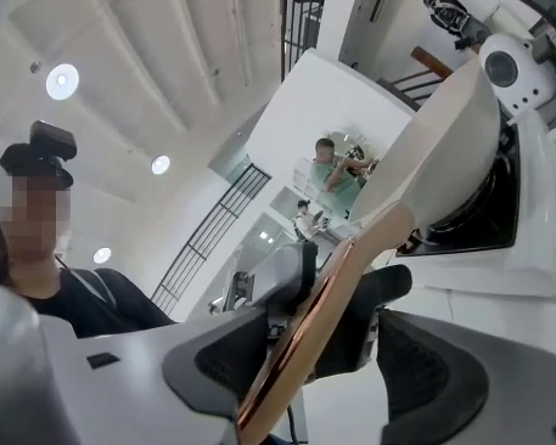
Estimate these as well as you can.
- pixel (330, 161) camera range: 1.923 metres.
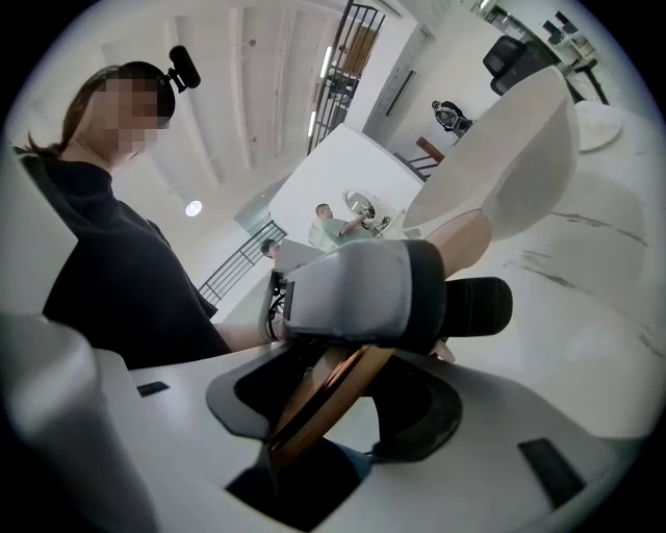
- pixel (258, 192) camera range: 5.607 metres.
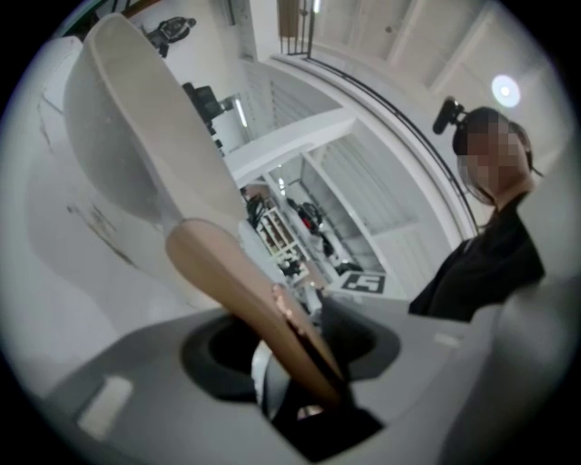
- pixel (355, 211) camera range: 2.707 metres.
